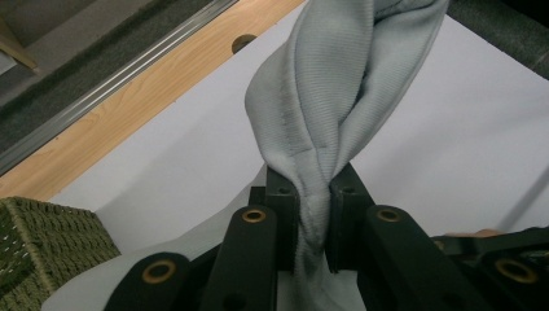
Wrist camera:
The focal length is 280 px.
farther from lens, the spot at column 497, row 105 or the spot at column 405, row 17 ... The spot at column 497, row 105.
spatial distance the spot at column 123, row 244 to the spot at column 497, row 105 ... 526 mm.
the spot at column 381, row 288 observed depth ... 65 mm.
